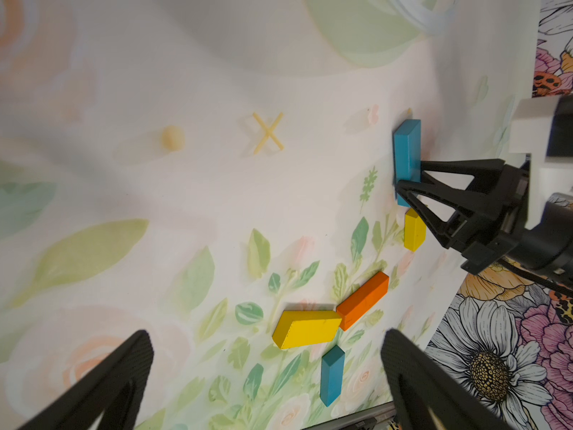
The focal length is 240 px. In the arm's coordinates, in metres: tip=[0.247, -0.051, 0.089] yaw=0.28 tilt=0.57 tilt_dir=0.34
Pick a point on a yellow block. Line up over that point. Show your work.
Yellow block: at (304, 327)
Going straight down, the gripper lands at: (202, 243)
Gap right in the picture ≈ 0.084 m
Gap up in the picture ≈ -0.116 m
Picture right, in the arm's axes = (cos(yaw), sin(yaw)) = (cos(0.28), sin(0.28)) = (0.961, 0.276)
Picture up, in the arm's axes = (-sin(yaw), cos(yaw)) = (-0.276, 0.961)
Move = gap right × picture right + gap up × picture up = 0.084 × (0.961, 0.276) + (-0.116) × (-0.276, 0.961) = (0.113, -0.088) m
Goal = tip + move = (0.247, -0.051) + (0.113, -0.088) = (0.360, -0.139) m
Distance to move = √(0.113² + (-0.088)²) = 0.143 m
Lined up before moving (within 0.02 m)? 0.143 ≥ 0.02, so no
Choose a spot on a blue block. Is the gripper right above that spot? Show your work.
Blue block: at (407, 135)
Going straight down, the gripper lands at: (202, 243)
Gap right in the picture ≈ 0.209 m
Gap up in the picture ≈ 0.046 m
Picture right, in the arm's axes = (cos(yaw), sin(yaw)) = (cos(0.28), sin(0.28)) = (0.961, 0.276)
Picture up, in the arm's axes = (-sin(yaw), cos(yaw)) = (-0.276, 0.961)
Move = gap right × picture right + gap up × picture up = 0.209 × (0.961, 0.276) + 0.046 × (-0.276, 0.961) = (0.188, 0.102) m
Goal = tip + move = (0.247, -0.051) + (0.188, 0.102) = (0.435, 0.051) m
Distance to move = √(0.188² + 0.102²) = 0.214 m
Lined up (within 0.02 m)? 0.214 ≥ 0.02, so no
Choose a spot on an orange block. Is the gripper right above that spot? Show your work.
Orange block: at (362, 300)
Going straight down, the gripper lands at: (202, 243)
Gap right in the picture ≈ 0.178 m
Gap up in the picture ≈ -0.136 m
Picture right, in the arm's axes = (cos(yaw), sin(yaw)) = (cos(0.28), sin(0.28)) = (0.961, 0.276)
Picture up, in the arm's axes = (-sin(yaw), cos(yaw)) = (-0.276, 0.961)
Move = gap right × picture right + gap up × picture up = 0.178 × (0.961, 0.276) + (-0.136) × (-0.276, 0.961) = (0.209, -0.082) m
Goal = tip + move = (0.247, -0.051) + (0.209, -0.082) = (0.456, -0.133) m
Distance to move = √(0.209² + (-0.082)²) = 0.225 m
Lined up (within 0.02 m)? 0.225 ≥ 0.02, so no
